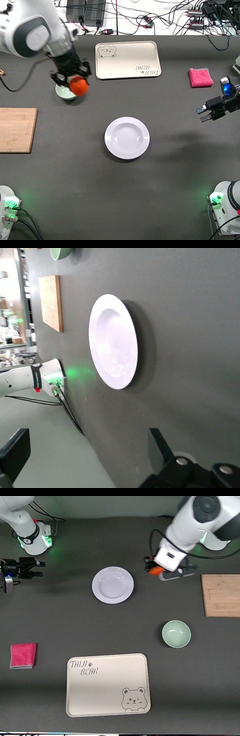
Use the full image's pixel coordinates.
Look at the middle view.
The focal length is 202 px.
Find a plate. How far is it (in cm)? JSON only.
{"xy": [112, 341], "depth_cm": 49.9}
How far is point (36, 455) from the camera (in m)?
0.780
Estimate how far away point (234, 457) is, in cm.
27.7
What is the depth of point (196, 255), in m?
0.278
